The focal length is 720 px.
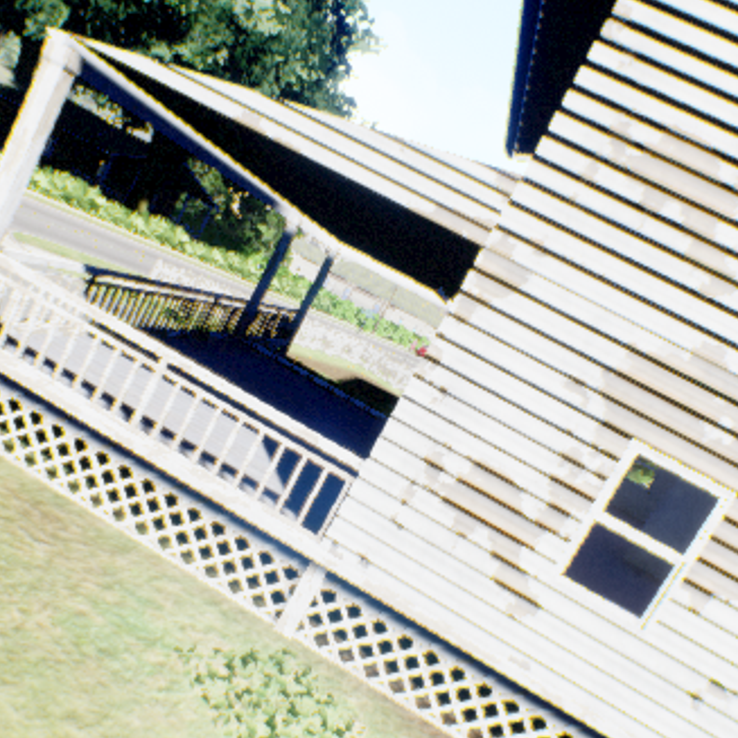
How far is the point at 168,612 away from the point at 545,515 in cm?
373

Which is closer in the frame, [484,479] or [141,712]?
[141,712]

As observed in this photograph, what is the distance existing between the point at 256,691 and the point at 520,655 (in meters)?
2.63

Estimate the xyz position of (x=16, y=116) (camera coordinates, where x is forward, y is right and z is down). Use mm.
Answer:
(52517, -25932, -18459)

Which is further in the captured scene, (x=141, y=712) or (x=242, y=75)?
(x=242, y=75)

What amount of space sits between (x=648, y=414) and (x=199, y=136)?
313 inches

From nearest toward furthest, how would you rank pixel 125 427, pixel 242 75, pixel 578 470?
pixel 578 470
pixel 125 427
pixel 242 75

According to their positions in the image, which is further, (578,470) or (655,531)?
(655,531)

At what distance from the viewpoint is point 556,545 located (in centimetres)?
700

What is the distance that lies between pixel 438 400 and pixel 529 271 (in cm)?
149

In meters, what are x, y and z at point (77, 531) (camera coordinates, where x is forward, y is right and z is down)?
(7.24, -3.01, 1.68)

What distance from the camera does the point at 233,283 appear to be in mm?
45531

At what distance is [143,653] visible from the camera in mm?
5919

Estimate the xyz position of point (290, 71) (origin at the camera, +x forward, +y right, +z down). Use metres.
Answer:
(41.10, -4.54, -16.65)

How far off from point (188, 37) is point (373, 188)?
3624 centimetres

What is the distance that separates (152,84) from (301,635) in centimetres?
621

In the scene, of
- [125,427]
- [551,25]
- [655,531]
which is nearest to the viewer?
[125,427]

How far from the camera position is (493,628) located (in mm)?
7112

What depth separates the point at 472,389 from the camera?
7.09m

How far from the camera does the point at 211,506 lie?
25.0 ft

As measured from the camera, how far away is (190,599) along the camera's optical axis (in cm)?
713

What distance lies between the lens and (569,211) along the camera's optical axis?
22.7ft

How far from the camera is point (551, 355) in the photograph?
22.9 feet
